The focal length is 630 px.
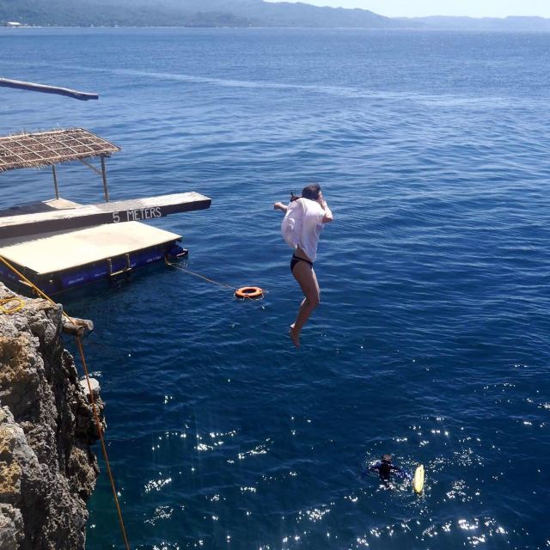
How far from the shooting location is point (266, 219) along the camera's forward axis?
42875mm

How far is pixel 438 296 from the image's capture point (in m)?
30.9

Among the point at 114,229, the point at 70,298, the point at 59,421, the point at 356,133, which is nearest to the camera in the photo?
the point at 59,421

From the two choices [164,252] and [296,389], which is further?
[164,252]

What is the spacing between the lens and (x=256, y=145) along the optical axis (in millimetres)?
64000

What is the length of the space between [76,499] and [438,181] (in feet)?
143

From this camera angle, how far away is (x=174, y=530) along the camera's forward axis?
17406mm

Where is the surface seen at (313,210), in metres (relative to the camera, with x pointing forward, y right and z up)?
(12.75, 0.77, 1.31)

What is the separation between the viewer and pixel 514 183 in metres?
51.2

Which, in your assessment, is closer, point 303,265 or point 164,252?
point 303,265

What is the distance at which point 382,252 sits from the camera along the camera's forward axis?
36875 mm

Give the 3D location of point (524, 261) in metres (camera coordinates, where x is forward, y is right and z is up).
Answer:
(35.31, 13.93, 0.74)

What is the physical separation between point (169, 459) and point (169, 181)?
110 feet

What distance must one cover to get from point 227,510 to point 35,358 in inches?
363

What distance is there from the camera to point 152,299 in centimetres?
3091

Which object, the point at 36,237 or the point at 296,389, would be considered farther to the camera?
the point at 36,237

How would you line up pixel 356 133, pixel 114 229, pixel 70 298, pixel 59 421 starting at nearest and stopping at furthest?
pixel 59 421 → pixel 70 298 → pixel 114 229 → pixel 356 133

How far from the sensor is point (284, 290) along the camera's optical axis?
1254 inches

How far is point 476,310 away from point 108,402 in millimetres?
16970

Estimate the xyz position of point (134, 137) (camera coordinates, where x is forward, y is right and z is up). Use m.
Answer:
(67.25, -14.93, 14.57)

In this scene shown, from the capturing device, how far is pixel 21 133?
3709 cm

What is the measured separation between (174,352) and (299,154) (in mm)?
38042

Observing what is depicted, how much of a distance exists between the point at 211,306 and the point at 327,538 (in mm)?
14833
